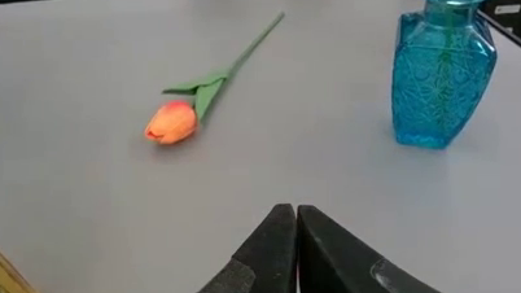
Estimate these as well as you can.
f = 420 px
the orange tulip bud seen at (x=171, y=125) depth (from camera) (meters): 0.342
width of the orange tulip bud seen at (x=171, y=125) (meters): 0.038
